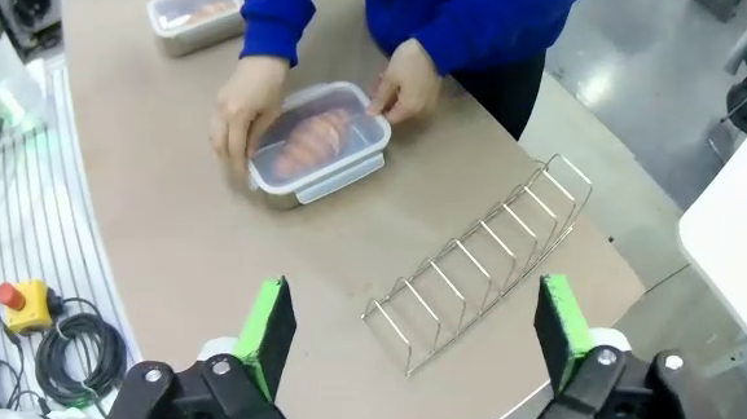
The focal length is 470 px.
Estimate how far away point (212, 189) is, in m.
0.615
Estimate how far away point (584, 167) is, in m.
1.775
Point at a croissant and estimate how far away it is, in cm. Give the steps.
Pixel: (319, 139)
Edges: (277, 159), (348, 126)
Apparent size = sqrt((348 - 277)**2 + (159 - 126)**2) = 78 px
True size ~ 10.9 cm
Depth = focal length * true size / apparent size = 470 * 10.9 / 78 = 65.7 cm
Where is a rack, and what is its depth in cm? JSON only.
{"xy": [456, 286], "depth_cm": 54.9}
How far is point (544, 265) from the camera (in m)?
0.571
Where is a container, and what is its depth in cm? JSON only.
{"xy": [194, 16], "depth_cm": 77.2}
